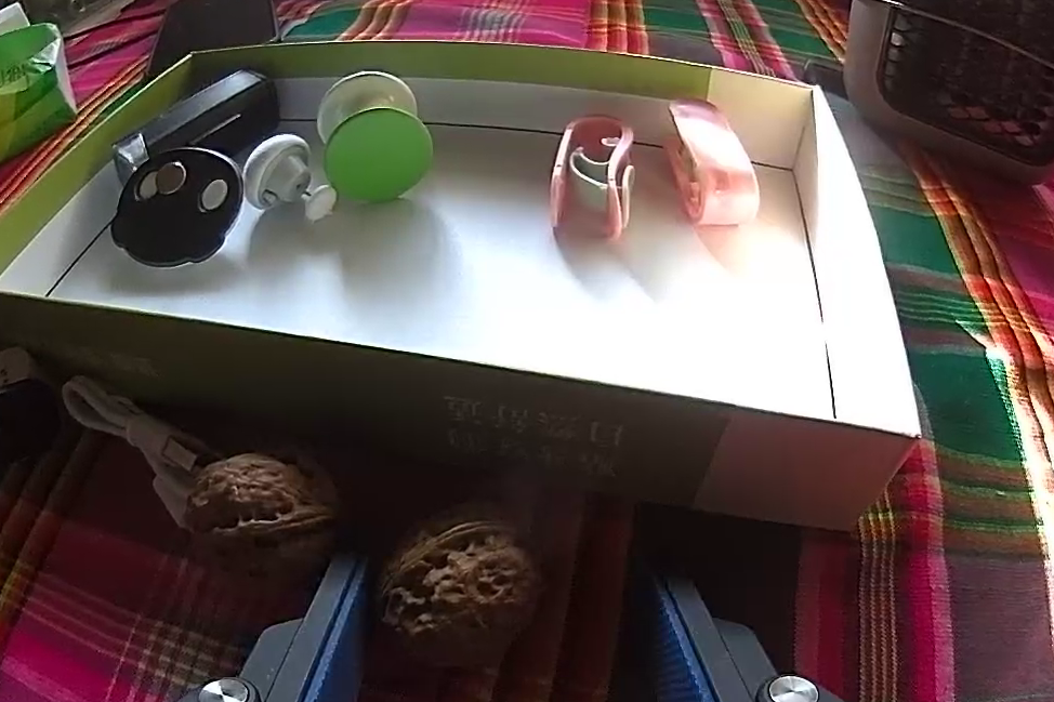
Along the image's vertical axis, the shallow green-rimmed white box at (675, 363) is displaced from the walnut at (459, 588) in this direction: up.
If the walnut were picked up and set down at the shallow green-rimmed white box at (675, 363), it would have traveled across the image to the right.
toward the walnut, the camera-relative depth direction for the shallow green-rimmed white box at (675, 363): closer
